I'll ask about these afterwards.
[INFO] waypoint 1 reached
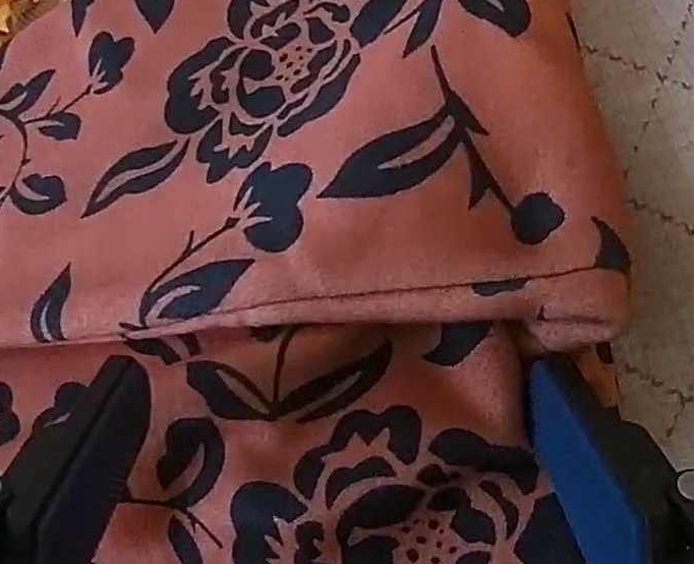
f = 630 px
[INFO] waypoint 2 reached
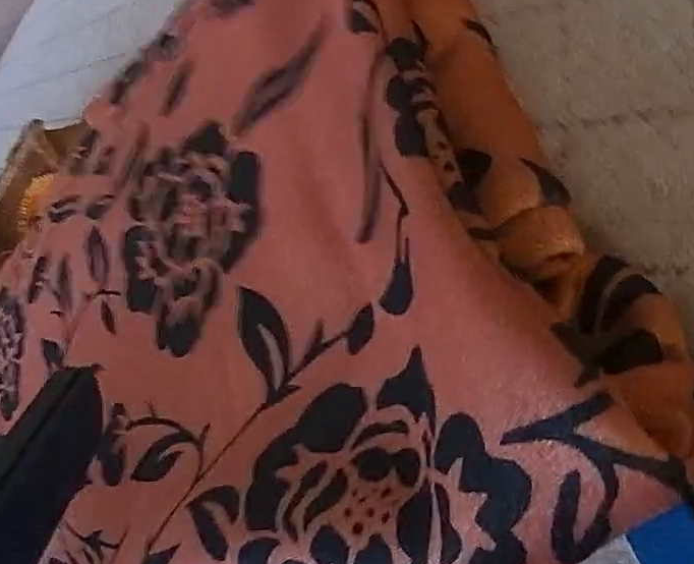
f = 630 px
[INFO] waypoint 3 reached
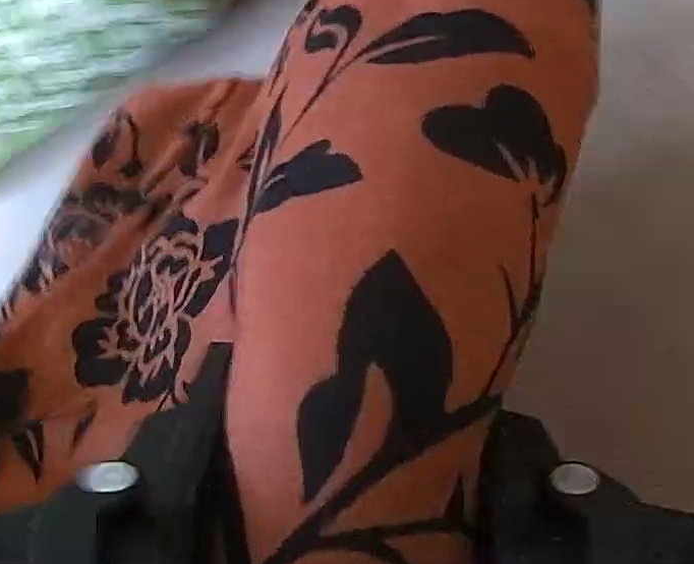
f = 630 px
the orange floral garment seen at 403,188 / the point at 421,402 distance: 31 millimetres.
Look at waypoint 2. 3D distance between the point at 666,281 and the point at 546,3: 81 millimetres.
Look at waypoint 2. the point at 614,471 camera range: 82 millimetres.
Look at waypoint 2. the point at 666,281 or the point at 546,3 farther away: The point at 546,3.
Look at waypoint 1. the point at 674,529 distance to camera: 70 millimetres.
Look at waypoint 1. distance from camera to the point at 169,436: 117 millimetres.
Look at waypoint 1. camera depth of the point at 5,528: 69 millimetres.
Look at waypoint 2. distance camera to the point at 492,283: 112 millimetres.
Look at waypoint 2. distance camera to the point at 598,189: 135 millimetres.
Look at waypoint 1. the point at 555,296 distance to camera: 100 millimetres.
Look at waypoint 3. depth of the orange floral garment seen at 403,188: 91 millimetres.
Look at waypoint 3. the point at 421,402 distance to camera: 85 millimetres.
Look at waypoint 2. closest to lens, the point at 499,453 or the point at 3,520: The point at 3,520.
